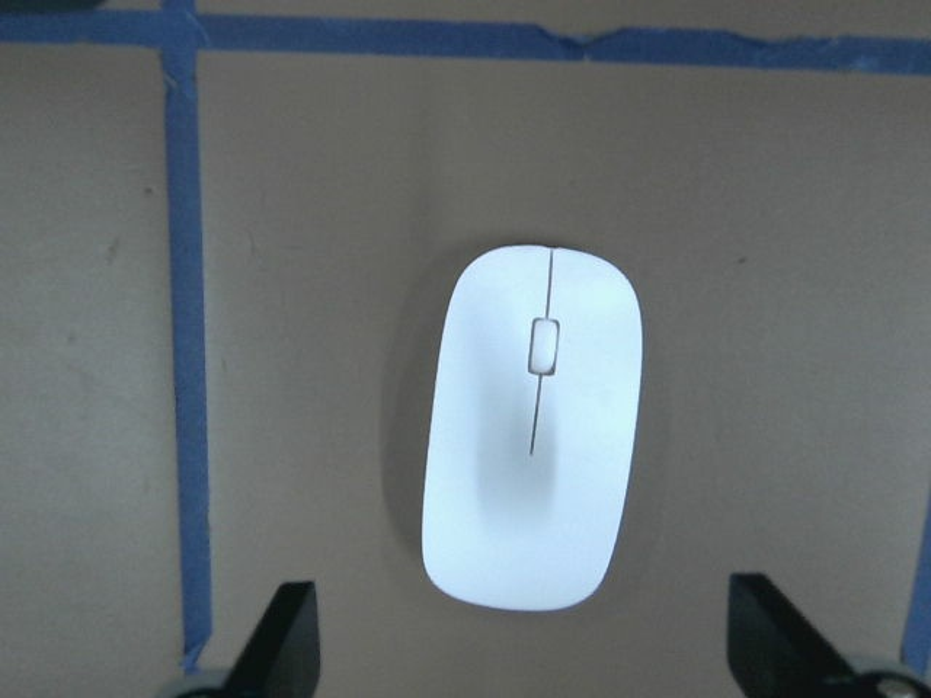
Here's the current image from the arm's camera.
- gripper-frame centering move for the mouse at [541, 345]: right 0.9 centimeters / up 5.5 centimeters
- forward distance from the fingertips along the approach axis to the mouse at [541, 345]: 3.6 centimeters
